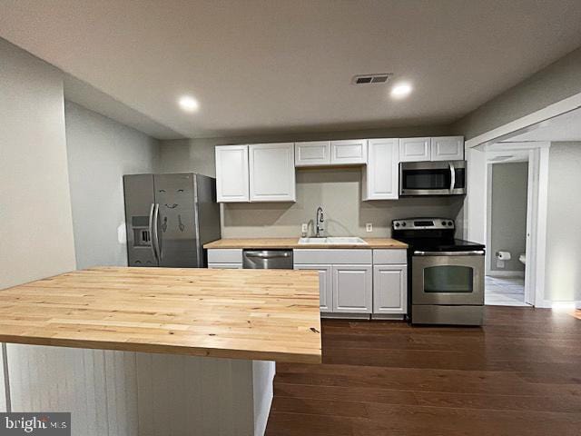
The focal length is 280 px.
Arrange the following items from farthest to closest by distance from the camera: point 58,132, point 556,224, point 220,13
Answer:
point 556,224 > point 58,132 > point 220,13

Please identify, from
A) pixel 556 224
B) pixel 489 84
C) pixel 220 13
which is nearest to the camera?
pixel 220 13

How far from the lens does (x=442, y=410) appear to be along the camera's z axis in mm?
1803

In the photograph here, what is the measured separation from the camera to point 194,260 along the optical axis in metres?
3.21

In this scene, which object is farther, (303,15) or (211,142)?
(211,142)

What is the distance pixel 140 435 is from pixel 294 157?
116 inches

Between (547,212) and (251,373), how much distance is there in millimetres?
4122

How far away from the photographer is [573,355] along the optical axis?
2422 mm

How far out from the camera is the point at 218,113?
2980 mm

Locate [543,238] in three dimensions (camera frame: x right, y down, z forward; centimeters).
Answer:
(314, 25, 347)

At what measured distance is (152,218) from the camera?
316 cm

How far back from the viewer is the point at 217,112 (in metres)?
2.92

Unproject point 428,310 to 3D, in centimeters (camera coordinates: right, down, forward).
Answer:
(149, 100, 302)

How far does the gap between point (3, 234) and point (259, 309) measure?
158 cm

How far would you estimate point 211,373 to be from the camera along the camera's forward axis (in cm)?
129

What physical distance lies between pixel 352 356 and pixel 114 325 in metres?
2.02

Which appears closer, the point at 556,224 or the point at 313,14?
the point at 313,14

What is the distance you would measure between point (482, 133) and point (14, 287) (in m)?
4.04

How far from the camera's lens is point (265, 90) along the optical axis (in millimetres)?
2402

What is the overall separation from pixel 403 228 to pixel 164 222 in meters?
2.92

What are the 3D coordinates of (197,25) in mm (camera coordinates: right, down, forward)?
(-513, -1058, 1541)

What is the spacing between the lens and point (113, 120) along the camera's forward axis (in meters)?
3.14

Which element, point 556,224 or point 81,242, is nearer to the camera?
point 81,242
